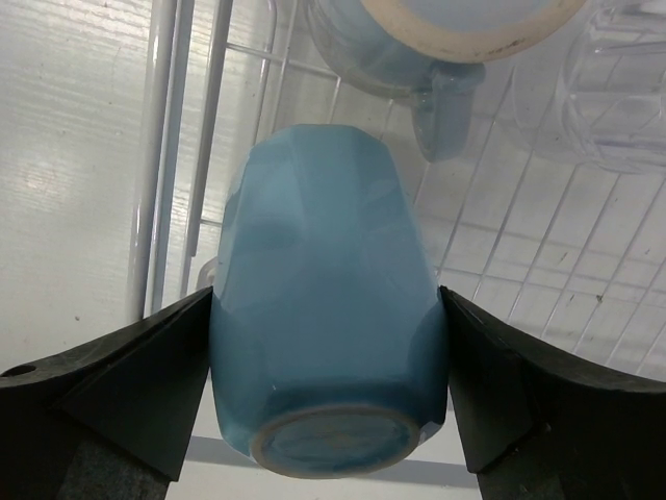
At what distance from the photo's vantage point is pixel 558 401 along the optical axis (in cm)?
6.5

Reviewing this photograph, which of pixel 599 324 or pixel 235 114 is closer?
pixel 235 114

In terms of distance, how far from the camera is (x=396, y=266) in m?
0.124

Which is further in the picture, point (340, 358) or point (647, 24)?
point (647, 24)

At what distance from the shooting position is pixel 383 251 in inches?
4.89

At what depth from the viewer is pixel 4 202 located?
0.781ft

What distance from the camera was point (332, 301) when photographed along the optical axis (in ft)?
0.361

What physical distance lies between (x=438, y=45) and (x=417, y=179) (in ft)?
0.519

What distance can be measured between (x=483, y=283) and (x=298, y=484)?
0.760 feet

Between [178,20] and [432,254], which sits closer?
[178,20]

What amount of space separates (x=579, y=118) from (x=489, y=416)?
0.220 meters

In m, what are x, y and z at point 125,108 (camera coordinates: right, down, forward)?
(-0.119, -0.077, 0.223)

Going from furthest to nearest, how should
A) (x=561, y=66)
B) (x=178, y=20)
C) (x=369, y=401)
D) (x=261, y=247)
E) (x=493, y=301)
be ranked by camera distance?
(x=493, y=301)
(x=561, y=66)
(x=178, y=20)
(x=261, y=247)
(x=369, y=401)

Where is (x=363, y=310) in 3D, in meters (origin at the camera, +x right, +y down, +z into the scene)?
(0.006, 0.017, 0.110)

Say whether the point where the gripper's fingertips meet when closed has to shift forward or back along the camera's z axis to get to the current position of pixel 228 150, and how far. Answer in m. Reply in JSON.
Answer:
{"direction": "forward", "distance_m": 0.087}

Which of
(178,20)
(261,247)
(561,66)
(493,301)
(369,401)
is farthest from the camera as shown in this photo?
(493,301)

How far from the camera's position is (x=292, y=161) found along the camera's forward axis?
14.3 cm

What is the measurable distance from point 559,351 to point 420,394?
1.38 inches

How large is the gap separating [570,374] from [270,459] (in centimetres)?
7.6

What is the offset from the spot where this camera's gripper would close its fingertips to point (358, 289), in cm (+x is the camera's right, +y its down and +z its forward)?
(1.0, -0.7, -3.6)

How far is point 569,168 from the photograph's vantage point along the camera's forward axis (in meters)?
0.257

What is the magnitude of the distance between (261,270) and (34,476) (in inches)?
2.57

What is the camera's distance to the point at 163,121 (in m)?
0.227

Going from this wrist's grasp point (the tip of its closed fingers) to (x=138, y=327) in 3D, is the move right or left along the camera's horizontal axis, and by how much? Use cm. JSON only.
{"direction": "left", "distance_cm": 4.7}

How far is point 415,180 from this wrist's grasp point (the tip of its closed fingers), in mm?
129

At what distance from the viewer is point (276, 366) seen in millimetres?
100

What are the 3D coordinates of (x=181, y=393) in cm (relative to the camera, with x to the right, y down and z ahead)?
(-4.6, 4.2, 11.8)
